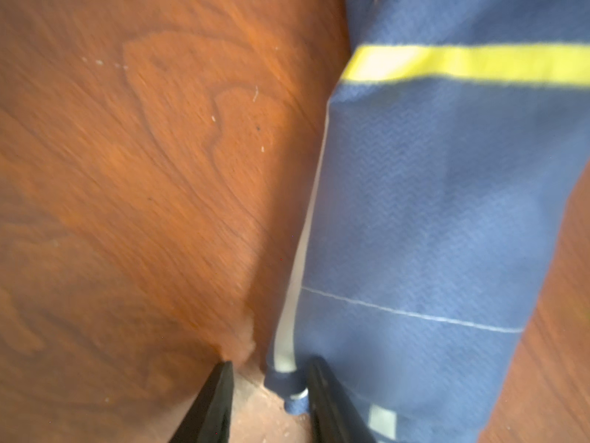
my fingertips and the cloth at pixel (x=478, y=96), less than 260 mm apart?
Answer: yes
